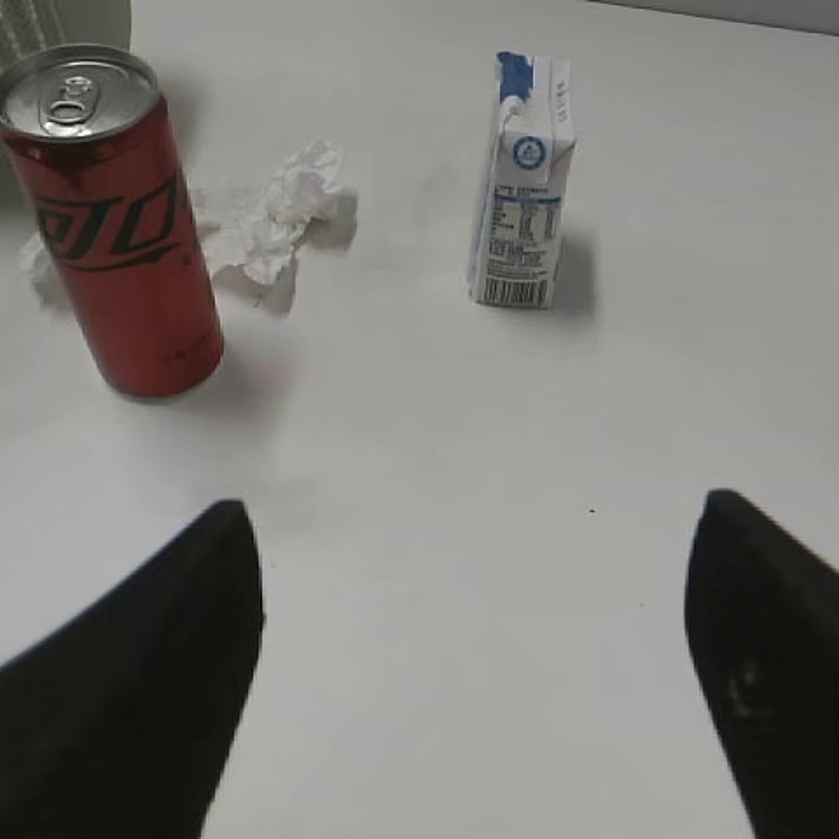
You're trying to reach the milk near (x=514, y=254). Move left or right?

right

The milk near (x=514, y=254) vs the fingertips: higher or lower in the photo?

higher

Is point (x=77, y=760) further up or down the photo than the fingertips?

down

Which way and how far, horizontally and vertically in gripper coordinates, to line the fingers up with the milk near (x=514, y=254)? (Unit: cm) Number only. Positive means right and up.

[2.1, -3.6]

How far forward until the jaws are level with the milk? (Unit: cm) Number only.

29.1

